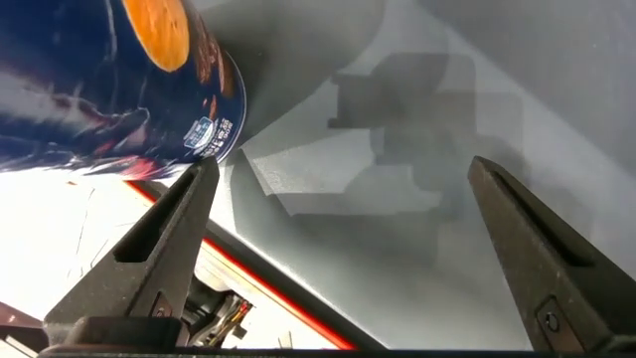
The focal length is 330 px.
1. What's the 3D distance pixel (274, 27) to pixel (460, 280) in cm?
15.0
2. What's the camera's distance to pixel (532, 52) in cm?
15.4
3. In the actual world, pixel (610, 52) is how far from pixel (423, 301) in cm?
14.8
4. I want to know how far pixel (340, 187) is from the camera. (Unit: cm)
15.7
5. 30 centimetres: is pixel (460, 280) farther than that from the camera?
no
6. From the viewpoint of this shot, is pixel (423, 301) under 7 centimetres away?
no
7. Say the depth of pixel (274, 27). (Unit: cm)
15.2
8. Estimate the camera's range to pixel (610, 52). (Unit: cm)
15.5
